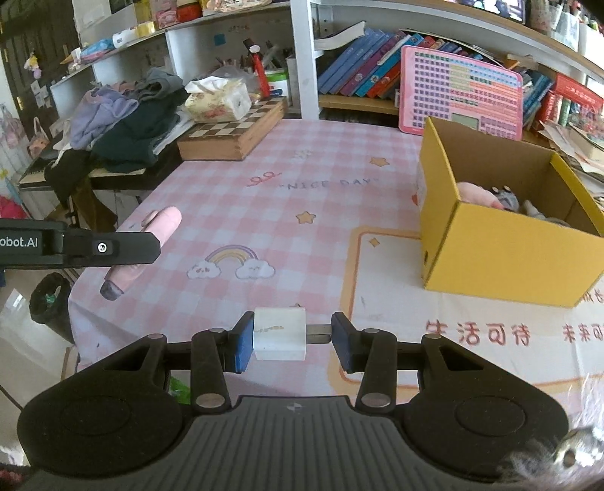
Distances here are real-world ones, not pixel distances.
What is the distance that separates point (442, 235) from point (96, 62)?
1173 millimetres

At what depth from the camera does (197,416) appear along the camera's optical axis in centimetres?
5.1

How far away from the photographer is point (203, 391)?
0.194 ft

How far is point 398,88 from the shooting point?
1.903 ft

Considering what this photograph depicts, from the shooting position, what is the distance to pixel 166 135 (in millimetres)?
530

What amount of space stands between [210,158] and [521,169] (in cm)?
55.7

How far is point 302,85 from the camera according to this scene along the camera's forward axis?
574mm

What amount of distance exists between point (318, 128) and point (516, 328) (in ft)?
1.778

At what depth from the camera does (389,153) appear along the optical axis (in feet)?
1.602

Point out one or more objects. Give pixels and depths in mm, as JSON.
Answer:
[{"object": "tissue box", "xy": [219, 100], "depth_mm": 484}, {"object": "yellow box", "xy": [502, 241], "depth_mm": 201}, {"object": "pink plush toy", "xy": [477, 192], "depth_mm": 266}, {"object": "white charger block", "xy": [279, 334], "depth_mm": 122}, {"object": "table", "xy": [264, 196], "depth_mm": 414}, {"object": "pink learning tablet", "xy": [462, 92], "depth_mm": 473}]

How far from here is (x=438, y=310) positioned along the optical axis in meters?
0.258

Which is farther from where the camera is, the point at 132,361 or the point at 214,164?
the point at 214,164

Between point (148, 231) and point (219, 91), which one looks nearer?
point (148, 231)

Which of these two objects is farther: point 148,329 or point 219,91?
point 219,91

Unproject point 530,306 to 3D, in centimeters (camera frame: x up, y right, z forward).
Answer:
(-6.4, 28.1, 23.9)

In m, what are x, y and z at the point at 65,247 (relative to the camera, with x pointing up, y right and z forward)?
(0.002, -0.095, 0.089)

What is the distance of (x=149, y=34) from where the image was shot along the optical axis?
0.581 m

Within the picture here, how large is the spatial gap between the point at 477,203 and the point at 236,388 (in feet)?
1.030
